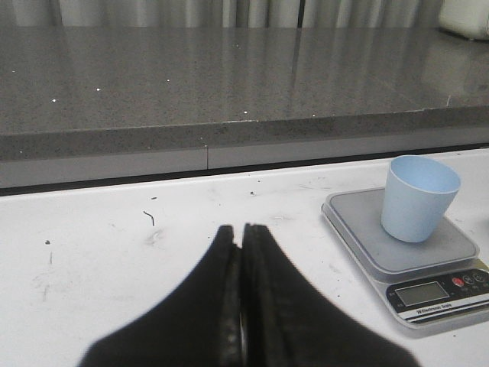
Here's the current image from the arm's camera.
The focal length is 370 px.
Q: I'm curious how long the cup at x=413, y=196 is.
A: approx. 10.0 centimetres
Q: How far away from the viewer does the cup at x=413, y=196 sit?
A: approx. 39.8 centimetres
